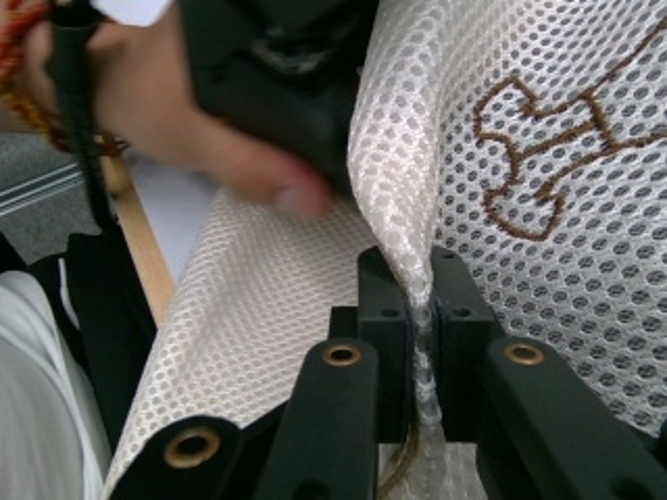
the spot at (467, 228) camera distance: 14.5 cm
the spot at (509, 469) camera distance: 6.3 cm
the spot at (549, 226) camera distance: 12.5 cm
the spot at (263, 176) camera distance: 13.8 cm
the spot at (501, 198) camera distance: 14.2 cm
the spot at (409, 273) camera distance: 8.8 cm
